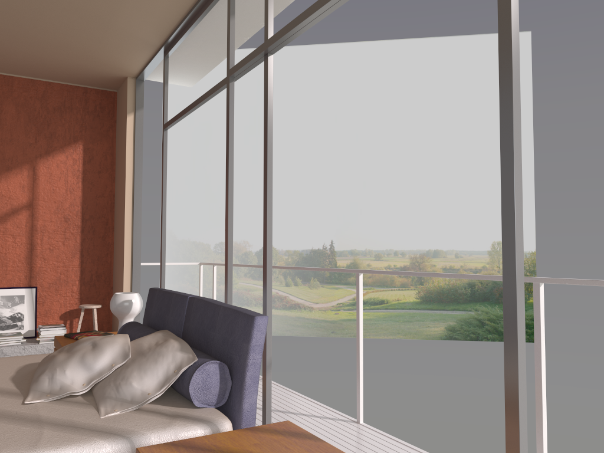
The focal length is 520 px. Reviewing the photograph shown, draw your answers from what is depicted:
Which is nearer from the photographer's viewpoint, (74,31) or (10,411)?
(10,411)

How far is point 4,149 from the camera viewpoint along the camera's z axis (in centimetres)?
570

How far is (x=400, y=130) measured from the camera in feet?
72.7

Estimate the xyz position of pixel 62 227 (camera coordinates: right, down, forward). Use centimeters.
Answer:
(-273, 1, 596)

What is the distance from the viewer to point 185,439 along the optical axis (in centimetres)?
175

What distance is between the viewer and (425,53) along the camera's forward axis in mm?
22152

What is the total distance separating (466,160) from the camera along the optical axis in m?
21.7

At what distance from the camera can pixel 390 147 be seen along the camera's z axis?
2219cm

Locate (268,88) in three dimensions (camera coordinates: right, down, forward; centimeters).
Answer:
(-20, -81, 309)

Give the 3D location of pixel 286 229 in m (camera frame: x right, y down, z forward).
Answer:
(-0.65, 0.12, 22.71)

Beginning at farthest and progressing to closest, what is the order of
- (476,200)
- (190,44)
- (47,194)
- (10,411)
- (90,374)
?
(476,200) → (47,194) → (190,44) → (90,374) → (10,411)

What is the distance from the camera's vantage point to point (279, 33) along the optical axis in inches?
114

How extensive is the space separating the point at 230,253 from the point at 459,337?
19.7m

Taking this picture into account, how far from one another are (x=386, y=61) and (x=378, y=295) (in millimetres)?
9990

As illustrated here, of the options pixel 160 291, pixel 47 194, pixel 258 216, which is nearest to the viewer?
pixel 160 291

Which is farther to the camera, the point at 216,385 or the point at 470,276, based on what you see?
the point at 470,276

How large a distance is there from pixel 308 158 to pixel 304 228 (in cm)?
303

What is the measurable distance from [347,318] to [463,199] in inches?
273

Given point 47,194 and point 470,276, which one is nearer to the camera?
point 470,276

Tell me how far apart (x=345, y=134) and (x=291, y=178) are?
9.89 ft

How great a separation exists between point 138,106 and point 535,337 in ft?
16.1

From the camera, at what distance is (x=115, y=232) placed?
6.15 metres

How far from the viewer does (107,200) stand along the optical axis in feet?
20.4
